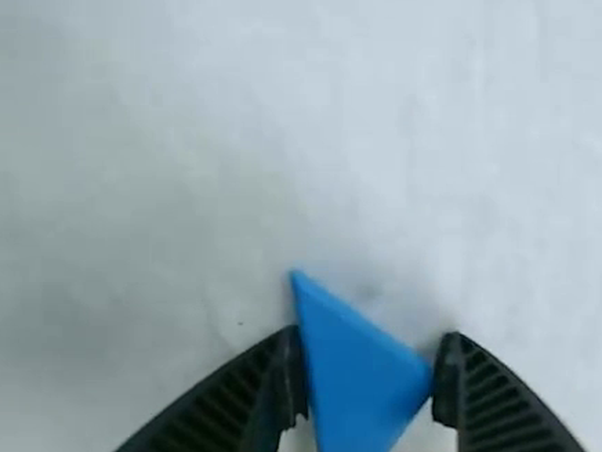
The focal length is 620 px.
How much farther away does point [91, 349] sit than point [424, 17], in centimetres?
-> 2 cm
What depth does the camera see point [348, 43] at?
A. 11 cm B. 7 cm C. 17 cm
-> A.
i need the depth for the blue triangle at [355, 405]
A. 12 cm B. 23 cm
-> A.
Report the depth value at point [547, 161].
A. 18 cm B. 11 cm
-> B.
